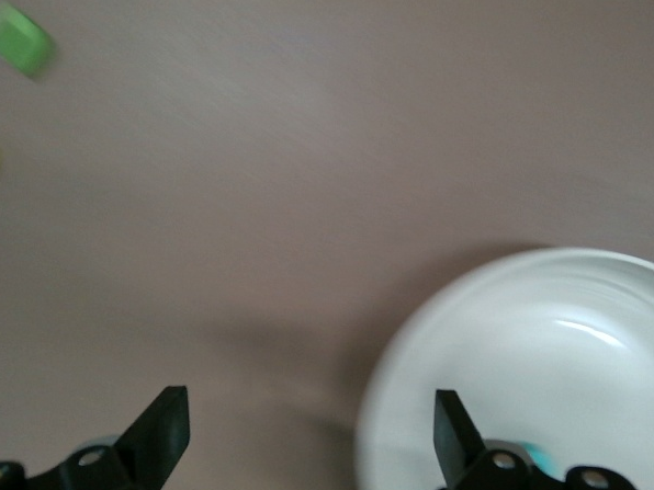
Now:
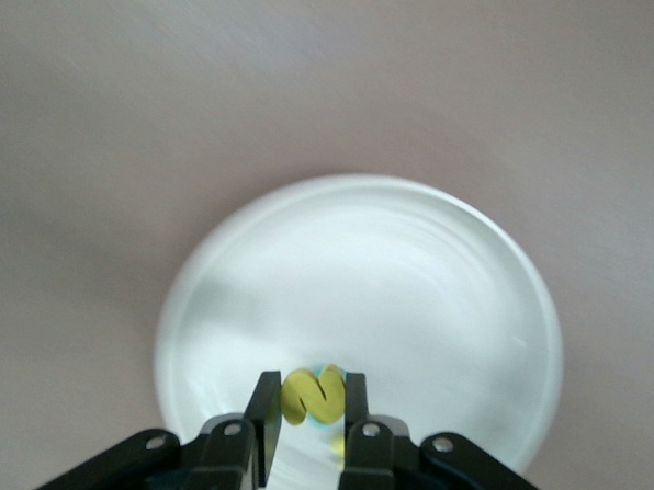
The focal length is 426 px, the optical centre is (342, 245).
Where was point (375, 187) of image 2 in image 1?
[558, 259]
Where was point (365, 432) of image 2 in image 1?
on the gripper
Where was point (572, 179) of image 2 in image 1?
out of view
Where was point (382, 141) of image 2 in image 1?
[545, 213]
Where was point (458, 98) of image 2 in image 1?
[610, 164]
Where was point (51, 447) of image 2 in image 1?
out of view
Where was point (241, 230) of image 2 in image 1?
[439, 315]
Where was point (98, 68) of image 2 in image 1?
[281, 183]
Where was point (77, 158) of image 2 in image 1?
[266, 265]
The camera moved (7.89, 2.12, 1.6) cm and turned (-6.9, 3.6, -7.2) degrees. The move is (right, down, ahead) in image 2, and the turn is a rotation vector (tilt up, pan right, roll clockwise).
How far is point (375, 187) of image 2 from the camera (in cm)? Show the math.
In image 1: (558, 259)
Lens distortion: small
Corrected for the turn = (558, 259) rotated by (6.9, -3.6, 7.2) degrees = (525, 233)
Shift in x = 525 - 375 = 150 px
Pixels from centre = 525 - 342 = 183 px
Depth = (focal length * move right - pixels from centre * move ahead) / shift = (426 * 7.89 - 183 * 1.6) / 150 = (3361.14 - 292.8) / 150 = 3068.34 / 150 = 20.5 cm
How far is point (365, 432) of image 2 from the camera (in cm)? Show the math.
In image 1: it moves with the camera, so can't triangulate
Estimated depth ~ 11.6 cm
